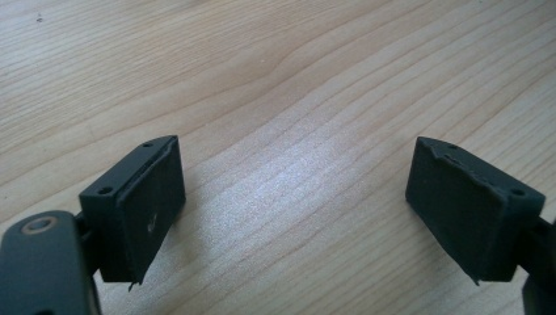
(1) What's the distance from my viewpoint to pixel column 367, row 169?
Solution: approx. 109 mm
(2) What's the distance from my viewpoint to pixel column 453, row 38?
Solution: approx. 139 mm
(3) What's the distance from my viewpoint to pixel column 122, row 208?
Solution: approx. 57 mm
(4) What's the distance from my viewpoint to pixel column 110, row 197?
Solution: approx. 56 mm
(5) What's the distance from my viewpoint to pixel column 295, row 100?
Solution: approx. 122 mm
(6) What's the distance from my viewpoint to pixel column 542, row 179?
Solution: approx. 109 mm
